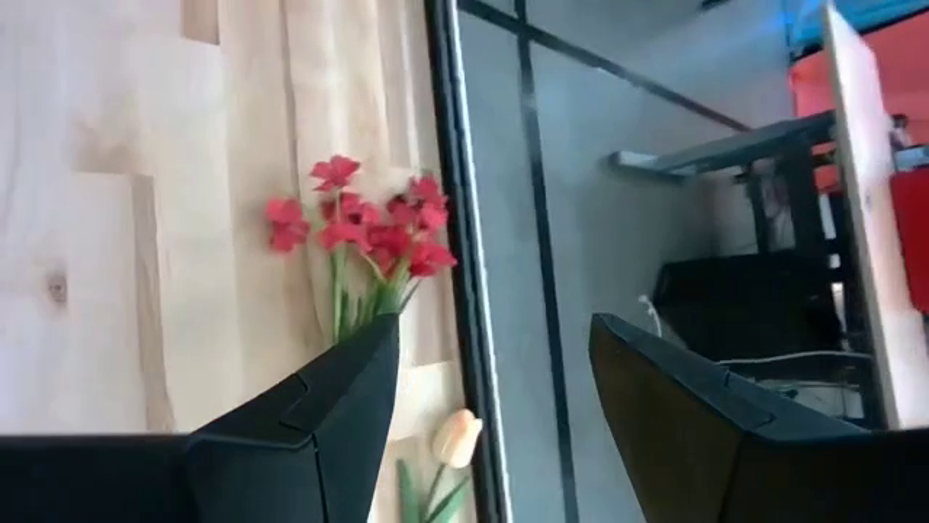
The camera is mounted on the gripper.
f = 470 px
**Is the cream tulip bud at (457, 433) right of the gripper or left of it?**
left

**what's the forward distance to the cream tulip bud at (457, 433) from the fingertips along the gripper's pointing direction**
0.212 m

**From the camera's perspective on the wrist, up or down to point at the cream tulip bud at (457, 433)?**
down

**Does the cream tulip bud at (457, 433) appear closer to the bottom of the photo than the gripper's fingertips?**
yes

